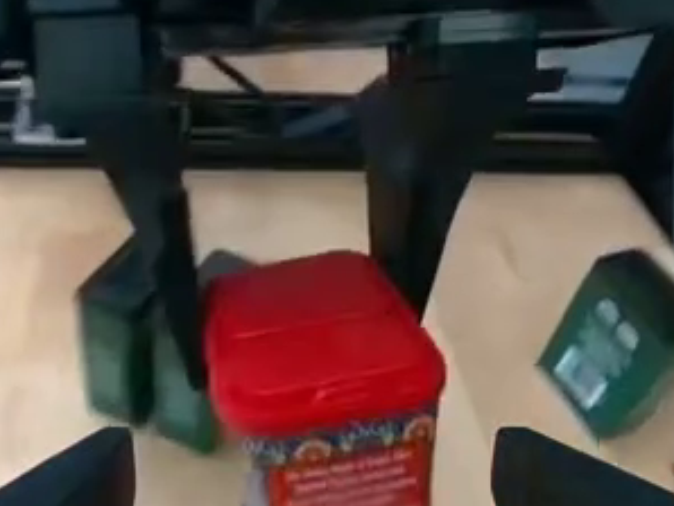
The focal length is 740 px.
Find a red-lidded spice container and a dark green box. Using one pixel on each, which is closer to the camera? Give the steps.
Red-lidded spice container: at (324, 360), depth ≈ 15.0 cm
Dark green box: at (632, 339), depth ≈ 34.5 cm
Comparison: 15.0 < 34.5
Closer: red-lidded spice container
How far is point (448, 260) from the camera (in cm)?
46.7
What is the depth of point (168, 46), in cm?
16.4
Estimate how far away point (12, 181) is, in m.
0.48
